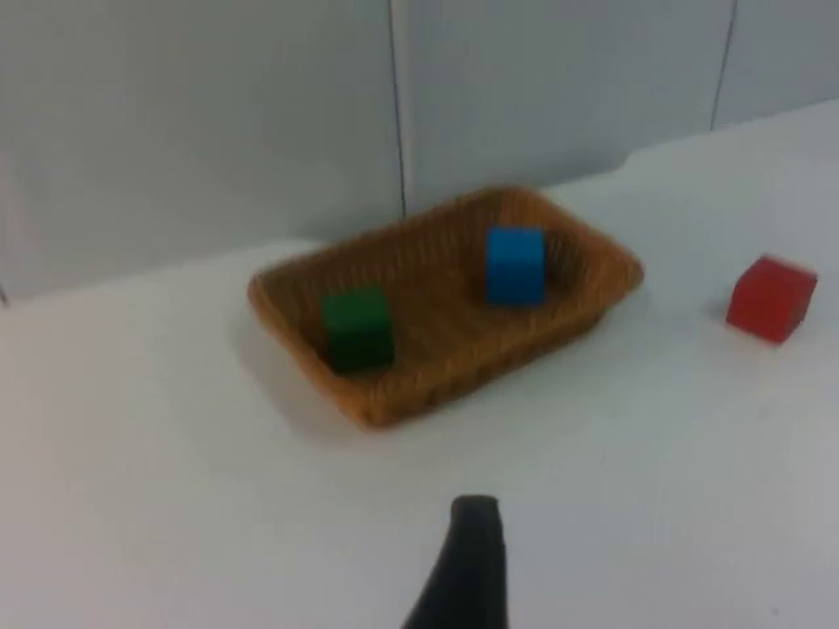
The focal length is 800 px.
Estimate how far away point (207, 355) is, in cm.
68.5
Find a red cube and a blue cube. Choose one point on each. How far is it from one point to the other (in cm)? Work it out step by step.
Red cube: pixel (774, 294), depth ≈ 65.0 cm
Blue cube: pixel (514, 248), depth ≈ 68.8 cm
Offset in the image plane ≈ 20.7 cm
Depth offset = 68.8 - 65.0 = 3.8 cm
Straight-line distance = √(offset in the image plane² + depth offset²) = √(20.7² + 3.8²) = 21.0 cm
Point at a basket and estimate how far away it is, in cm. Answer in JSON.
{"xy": [441, 330], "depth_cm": 68.4}
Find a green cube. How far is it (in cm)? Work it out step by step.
Location: (357, 317)
Opposite edges: (351, 293), (365, 370)
Span in pixels = √((365 - 351)² + (370 - 293)²) = 78 px
Real span ≈ 6.3 cm
Distance from the camera = focal length · real span / span in pixels = 800 · 6.3 / 78 = 64.6 cm
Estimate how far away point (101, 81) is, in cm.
66.7
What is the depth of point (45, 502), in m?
0.567
